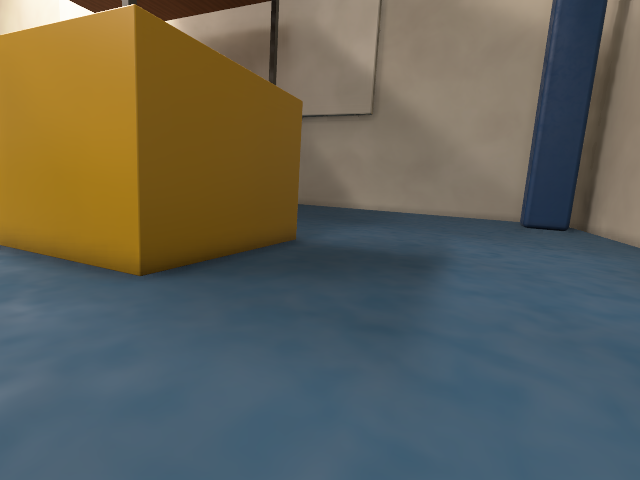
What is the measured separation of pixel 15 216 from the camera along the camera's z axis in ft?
1.635

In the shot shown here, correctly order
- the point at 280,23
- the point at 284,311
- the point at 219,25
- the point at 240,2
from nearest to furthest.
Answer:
the point at 284,311 < the point at 240,2 < the point at 280,23 < the point at 219,25

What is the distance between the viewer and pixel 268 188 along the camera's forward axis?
0.638 metres

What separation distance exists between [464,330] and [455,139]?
6.290 feet

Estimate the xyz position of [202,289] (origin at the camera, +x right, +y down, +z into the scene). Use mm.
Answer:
(-129, 54, 371)

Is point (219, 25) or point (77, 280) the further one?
point (219, 25)

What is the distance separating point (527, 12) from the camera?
69.51 inches

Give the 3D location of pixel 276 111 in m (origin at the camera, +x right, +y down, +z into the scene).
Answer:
(-0.081, -0.241, 0.633)

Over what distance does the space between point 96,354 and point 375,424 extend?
0.184 m

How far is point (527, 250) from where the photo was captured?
812mm

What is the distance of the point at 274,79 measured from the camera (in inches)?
82.87

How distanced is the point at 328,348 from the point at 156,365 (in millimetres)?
116

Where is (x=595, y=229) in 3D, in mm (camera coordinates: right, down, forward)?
(1110, -42, 1361)

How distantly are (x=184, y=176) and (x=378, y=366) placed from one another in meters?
0.354

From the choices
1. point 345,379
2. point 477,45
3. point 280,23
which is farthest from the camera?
point 280,23

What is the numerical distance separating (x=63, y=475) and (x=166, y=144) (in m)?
0.365

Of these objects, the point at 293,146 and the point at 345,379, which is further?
the point at 293,146

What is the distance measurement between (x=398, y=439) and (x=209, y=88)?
1.563ft

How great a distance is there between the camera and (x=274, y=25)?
80.74 inches

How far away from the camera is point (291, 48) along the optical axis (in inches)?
89.62

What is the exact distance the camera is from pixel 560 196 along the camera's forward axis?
1409 millimetres

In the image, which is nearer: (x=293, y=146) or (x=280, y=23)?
(x=293, y=146)

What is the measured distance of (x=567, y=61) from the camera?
135.0cm
